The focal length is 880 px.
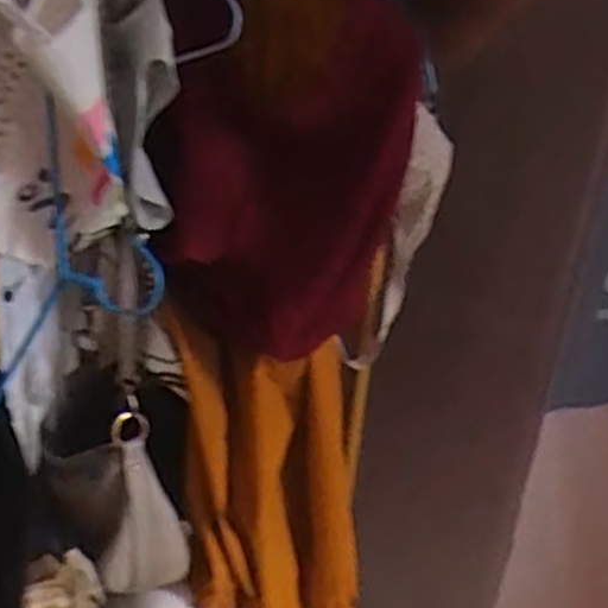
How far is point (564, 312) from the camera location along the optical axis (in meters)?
1.061

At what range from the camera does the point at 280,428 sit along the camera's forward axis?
999 mm

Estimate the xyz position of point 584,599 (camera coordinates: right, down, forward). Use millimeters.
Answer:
(424, 446, 1365)

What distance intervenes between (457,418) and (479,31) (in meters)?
0.491

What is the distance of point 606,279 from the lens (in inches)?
42.27

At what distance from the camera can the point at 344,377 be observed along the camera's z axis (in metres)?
1.075

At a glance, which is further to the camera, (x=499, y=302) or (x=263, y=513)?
(x=499, y=302)

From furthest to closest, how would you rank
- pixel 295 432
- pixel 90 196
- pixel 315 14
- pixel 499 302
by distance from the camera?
1. pixel 499 302
2. pixel 295 432
3. pixel 315 14
4. pixel 90 196

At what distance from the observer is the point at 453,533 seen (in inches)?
44.32

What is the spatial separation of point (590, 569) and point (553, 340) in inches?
17.97

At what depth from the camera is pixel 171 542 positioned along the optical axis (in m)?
0.948

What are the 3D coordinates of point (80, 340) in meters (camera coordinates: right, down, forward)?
(-0.267, 0.043, 1.042)

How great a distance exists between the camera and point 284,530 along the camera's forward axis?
104.0 cm

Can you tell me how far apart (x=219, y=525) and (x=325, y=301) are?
0.309 m

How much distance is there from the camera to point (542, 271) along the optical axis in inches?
42.38

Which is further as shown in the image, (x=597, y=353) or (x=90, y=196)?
(x=597, y=353)

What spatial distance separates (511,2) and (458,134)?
0.521ft

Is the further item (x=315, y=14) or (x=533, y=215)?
(x=533, y=215)

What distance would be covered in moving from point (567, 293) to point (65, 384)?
604 millimetres

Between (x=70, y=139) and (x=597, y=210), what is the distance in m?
0.624

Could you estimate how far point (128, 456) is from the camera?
91.2 centimetres

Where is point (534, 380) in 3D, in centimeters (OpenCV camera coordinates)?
(28.4, 9.4, 109.8)

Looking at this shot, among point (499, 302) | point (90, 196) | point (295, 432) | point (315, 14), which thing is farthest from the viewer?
point (499, 302)
